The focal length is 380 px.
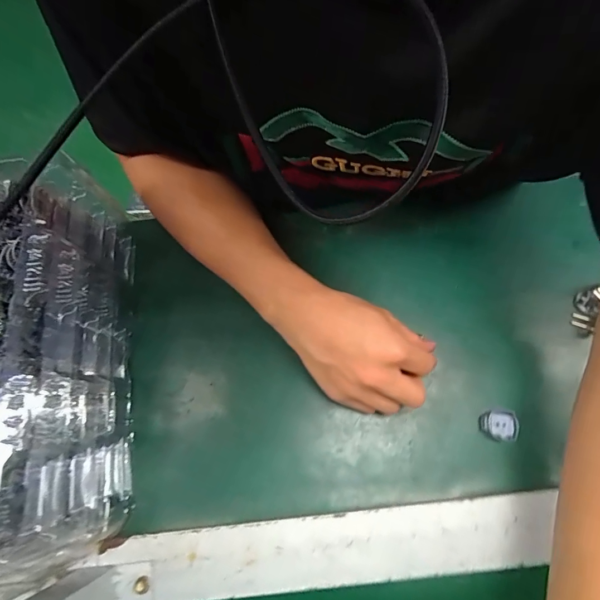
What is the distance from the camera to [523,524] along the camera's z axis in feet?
0.99

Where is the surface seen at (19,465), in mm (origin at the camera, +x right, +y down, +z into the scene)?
(-171, 101, 233)

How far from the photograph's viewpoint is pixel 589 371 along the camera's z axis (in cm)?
26.7

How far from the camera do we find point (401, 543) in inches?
11.94

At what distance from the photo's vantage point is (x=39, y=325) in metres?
0.26

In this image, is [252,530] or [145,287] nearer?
[252,530]

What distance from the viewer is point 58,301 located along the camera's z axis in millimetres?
269

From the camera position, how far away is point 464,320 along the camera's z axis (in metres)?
0.37

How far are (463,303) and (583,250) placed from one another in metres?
0.14

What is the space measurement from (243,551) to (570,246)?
42.2 centimetres

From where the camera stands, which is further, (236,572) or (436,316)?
(436,316)

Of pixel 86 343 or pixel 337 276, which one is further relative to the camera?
pixel 337 276

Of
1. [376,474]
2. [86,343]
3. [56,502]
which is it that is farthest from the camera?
[376,474]

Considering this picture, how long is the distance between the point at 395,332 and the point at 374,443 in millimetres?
110

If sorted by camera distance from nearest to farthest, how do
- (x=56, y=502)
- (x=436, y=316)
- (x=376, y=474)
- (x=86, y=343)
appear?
1. (x=56, y=502)
2. (x=86, y=343)
3. (x=376, y=474)
4. (x=436, y=316)

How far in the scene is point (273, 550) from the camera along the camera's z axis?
0.30 m

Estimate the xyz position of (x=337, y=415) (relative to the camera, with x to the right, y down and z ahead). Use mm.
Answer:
(33, 102, 337)

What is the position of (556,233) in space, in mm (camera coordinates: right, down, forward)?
(268, -70, 400)

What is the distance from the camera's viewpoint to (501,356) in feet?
1.18

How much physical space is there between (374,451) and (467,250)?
0.707 ft

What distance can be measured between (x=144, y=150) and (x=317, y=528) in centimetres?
34.9

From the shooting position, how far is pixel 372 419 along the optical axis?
0.34m

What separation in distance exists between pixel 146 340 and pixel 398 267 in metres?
0.26
